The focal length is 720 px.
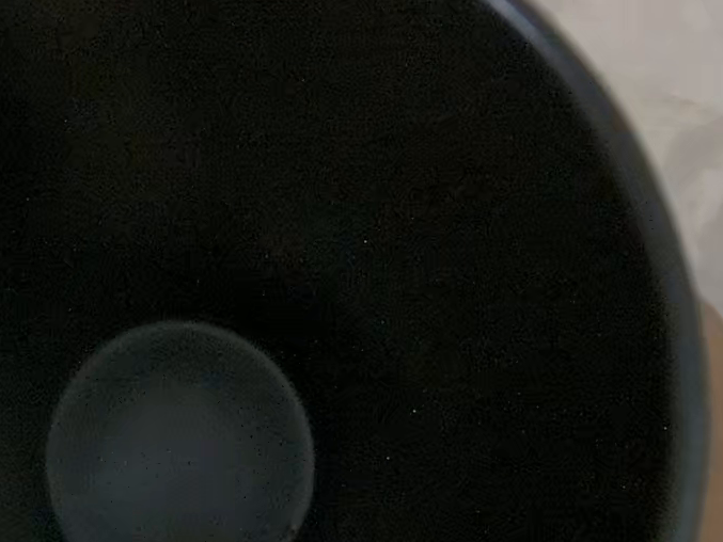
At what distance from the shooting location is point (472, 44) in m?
0.08

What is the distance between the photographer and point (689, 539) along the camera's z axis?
0.222ft

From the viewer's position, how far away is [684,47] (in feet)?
0.84

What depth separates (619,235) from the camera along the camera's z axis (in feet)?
0.26

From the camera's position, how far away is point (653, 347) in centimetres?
7.5
